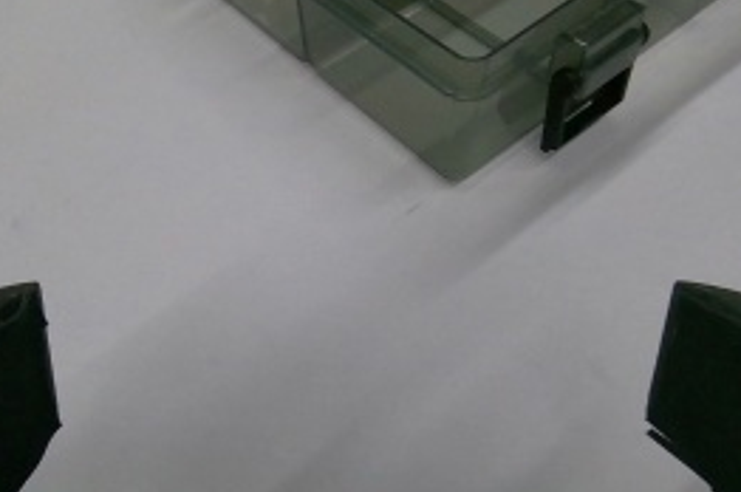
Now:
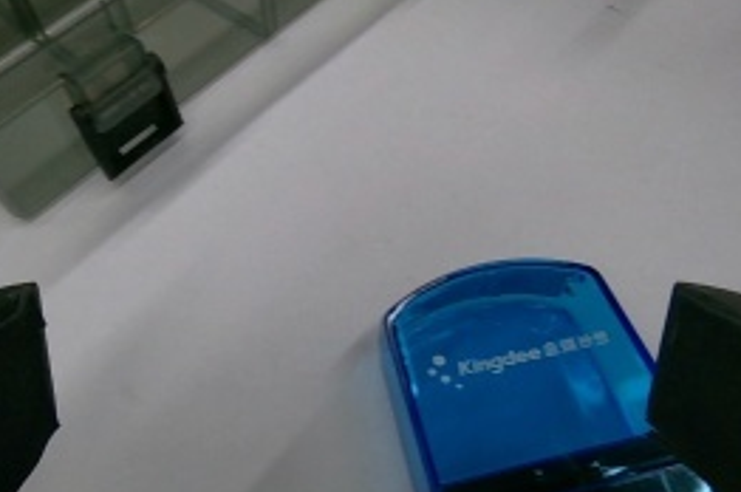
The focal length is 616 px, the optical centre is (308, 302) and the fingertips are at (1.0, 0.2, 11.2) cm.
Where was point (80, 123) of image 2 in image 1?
[557, 86]
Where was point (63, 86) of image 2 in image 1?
[564, 46]
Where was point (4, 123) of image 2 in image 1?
[508, 78]
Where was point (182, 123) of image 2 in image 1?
[621, 99]
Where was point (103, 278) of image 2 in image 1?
[547, 252]
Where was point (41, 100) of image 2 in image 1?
[546, 57]
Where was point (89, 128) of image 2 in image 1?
[566, 93]
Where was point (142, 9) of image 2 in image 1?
out of view
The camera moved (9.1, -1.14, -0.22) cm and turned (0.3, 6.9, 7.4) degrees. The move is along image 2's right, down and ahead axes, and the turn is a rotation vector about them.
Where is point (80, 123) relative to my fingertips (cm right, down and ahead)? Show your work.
Match in image 1: (557, 86)
Lens distortion: small
With the camera's turn undone = (557, 86) rotated by (-0.3, -6.9, -7.4) degrees = (446, 73)
Disparity in x = 446 - 80 = 366 px
Pixels from centre = 446 - 308 = 138 px
Depth = (focal length * move right - pixels from centre * move ahead) / disparity = (616 * 9.1 - 138 * (-0.22)) / 366 = (5605.6 - (-30.36)) / 366 = 5635.96 / 366 = 15.4 cm
Right of the camera = (x - centre x) * depth / focal length = (80 - 308) * 15.4 / 616 = -5.7 cm
Down from the camera = (y - centre y) * depth / focal length = (123 - 302) * 15.4 / 616 = -4.5 cm
Offset = (right, down, depth) - fingertips = (-5.7, -4.5, 15.4) - (1.0, 0.2, 11.2) = (-6.7, -4.7, 4.2) cm
Is that point where the fingertips would close? no
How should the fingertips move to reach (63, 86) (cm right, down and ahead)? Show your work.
Match in image 1: (564, 46)
Lens distortion: small
With the camera's turn undone = (564, 46) rotated by (-0.3, -6.9, -7.4) degrees = (448, 34)
Disparity in x = 448 - 63 = 385 px
Pixels from centre = 448 - 308 = 140 px
Depth = (focal length * move right - pixels from centre * move ahead) / disparity = (616 * 9.1 - 140 * (-0.22)) / 385 = (5605.6 - (-30.8)) / 385 = 5636.4 / 385 = 14.6 cm
Right of the camera = (x - centre x) * depth / focal length = (63 - 308) * 14.6 / 616 = -5.8 cm
Down from the camera = (y - centre y) * depth / focal length = (86 - 302) * 14.6 / 616 = -5.1 cm
Offset = (right, down, depth) - fingertips = (-5.8, -5.1, 14.6) - (1.0, 0.2, 11.2) = (-6.8, -5.3, 3.4) cm
Is that point where the fingertips would close? no
